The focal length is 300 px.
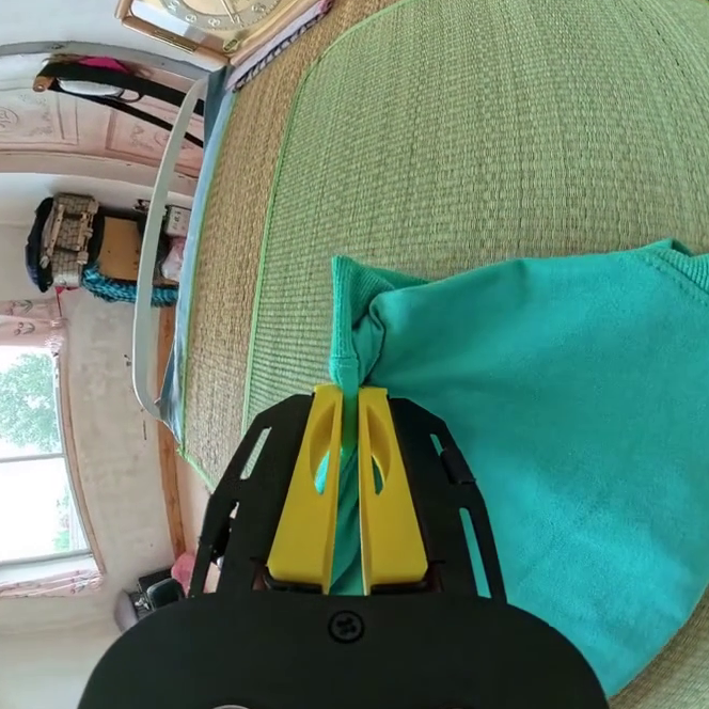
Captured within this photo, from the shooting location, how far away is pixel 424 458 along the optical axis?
83 millimetres

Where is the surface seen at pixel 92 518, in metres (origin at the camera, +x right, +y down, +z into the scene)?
(-2.429, 1.415, 1.773)

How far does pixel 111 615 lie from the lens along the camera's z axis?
171.8cm

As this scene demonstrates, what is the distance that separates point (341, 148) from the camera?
27.6 cm

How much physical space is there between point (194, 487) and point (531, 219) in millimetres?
2633

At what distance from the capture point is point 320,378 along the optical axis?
27.2cm

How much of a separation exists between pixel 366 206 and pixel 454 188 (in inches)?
3.24

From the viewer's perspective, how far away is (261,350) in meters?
0.34

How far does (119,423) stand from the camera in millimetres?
1970

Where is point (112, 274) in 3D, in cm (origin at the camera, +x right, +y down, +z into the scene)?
(-143.5, -53.4, 140.7)

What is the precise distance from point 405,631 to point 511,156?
248 millimetres

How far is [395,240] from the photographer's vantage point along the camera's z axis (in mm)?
229

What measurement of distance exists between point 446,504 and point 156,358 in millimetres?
2667

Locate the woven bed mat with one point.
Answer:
[525, 141]

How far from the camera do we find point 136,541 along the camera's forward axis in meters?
2.06

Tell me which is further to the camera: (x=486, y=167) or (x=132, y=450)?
(x=132, y=450)

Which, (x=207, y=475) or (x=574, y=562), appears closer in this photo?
(x=574, y=562)

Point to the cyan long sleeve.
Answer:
(579, 451)

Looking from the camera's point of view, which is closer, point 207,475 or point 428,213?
point 428,213
